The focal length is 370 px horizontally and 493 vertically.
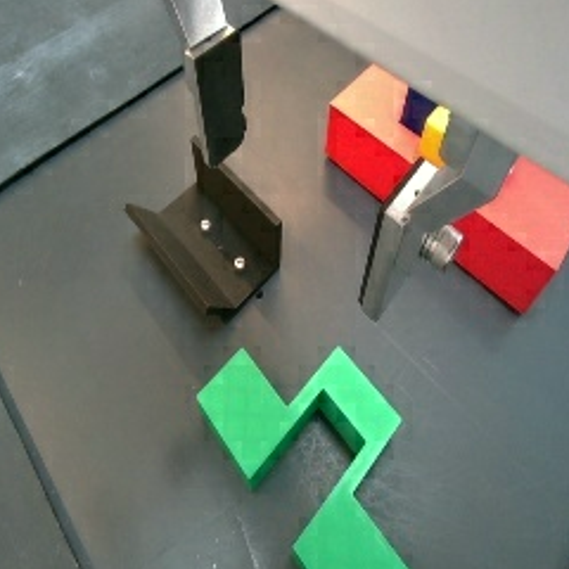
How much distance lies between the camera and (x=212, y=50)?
146 mm

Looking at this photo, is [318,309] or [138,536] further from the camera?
[318,309]

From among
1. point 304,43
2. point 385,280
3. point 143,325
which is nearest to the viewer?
point 385,280

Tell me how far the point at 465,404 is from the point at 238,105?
0.254m

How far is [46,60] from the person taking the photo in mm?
406

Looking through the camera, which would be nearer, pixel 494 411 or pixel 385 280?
pixel 385 280

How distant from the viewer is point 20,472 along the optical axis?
258 millimetres

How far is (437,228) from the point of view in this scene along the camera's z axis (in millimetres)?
111

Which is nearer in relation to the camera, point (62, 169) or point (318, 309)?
point (318, 309)

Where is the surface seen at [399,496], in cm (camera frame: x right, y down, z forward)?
(8.4, 11.7, 27.1)

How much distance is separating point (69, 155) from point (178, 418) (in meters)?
0.284

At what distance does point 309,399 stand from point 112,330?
18.2 centimetres

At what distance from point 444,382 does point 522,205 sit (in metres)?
0.135

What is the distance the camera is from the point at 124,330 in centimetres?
32.4

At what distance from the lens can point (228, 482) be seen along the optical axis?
0.272 metres

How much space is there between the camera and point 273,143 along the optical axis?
43.4 cm

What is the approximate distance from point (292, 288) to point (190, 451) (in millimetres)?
140

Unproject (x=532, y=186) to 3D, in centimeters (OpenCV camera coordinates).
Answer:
(22.1, -6.6, 33.4)

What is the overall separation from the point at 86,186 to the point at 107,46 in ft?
0.460

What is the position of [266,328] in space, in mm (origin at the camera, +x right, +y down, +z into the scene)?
(-16, 29, 328)

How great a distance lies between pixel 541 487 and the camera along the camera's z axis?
10.86 inches

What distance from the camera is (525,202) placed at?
325mm

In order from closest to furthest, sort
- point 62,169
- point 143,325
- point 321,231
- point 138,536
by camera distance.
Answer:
point 138,536, point 143,325, point 321,231, point 62,169
